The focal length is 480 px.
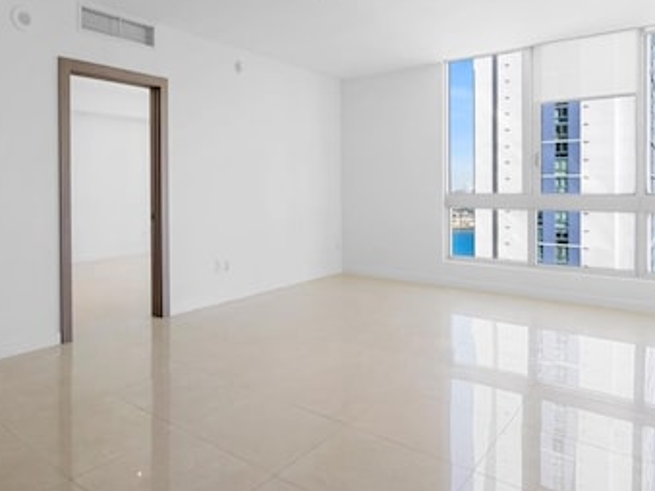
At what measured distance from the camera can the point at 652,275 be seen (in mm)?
5761

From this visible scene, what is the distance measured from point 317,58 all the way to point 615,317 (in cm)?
403

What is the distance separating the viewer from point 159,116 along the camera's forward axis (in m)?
4.23

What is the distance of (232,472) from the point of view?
217 cm

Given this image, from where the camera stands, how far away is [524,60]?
19.7ft

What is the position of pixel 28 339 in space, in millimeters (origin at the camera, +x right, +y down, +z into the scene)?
(-2261, 715, 3270)

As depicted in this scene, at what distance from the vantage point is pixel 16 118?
119 inches

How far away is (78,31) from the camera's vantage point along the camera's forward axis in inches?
133

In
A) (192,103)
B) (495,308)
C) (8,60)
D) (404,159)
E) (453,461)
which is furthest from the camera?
(404,159)

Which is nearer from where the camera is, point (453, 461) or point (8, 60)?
point (453, 461)

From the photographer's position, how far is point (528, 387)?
135 inches

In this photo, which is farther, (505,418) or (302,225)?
(302,225)

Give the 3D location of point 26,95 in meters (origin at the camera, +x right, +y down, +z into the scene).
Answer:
(-2.25, -1.12, 3.07)

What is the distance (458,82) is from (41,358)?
5.75m

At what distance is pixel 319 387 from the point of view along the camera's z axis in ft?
10.3

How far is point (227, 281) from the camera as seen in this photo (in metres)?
5.19

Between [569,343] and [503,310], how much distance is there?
103cm

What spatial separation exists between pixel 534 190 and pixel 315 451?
15.3 ft

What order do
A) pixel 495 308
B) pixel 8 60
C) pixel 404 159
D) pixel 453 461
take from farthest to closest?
pixel 404 159, pixel 495 308, pixel 8 60, pixel 453 461

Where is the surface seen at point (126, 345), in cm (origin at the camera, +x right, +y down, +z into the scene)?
(-162, 79, 364)

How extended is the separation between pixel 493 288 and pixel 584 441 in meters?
3.62

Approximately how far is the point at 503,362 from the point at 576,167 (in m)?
3.05

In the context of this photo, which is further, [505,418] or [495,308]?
[495,308]
